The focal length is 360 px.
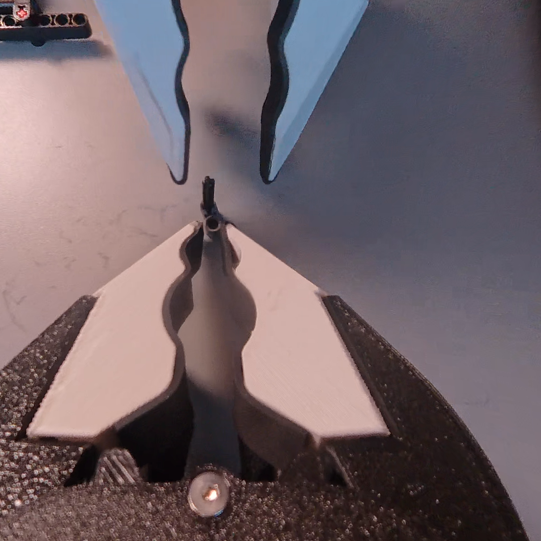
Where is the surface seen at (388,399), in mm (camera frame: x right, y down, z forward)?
(22, 25, 75)

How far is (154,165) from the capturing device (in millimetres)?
158

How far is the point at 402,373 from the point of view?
8.1 cm

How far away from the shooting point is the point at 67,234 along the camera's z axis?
0.472 feet

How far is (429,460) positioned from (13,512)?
66mm

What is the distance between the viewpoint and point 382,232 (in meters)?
0.170

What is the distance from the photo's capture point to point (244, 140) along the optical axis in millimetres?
169

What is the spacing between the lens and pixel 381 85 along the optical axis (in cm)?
18.9

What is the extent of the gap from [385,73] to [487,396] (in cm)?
15.6

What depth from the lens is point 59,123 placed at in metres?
0.154

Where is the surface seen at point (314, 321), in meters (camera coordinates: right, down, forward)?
(0.010, 0.013, 0.092)

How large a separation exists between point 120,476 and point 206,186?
12.0 centimetres

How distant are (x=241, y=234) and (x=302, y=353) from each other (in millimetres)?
56

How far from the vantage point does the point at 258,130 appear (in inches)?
6.75

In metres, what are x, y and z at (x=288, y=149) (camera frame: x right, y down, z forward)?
(0.005, -0.046, 0.138)

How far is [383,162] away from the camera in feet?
0.588
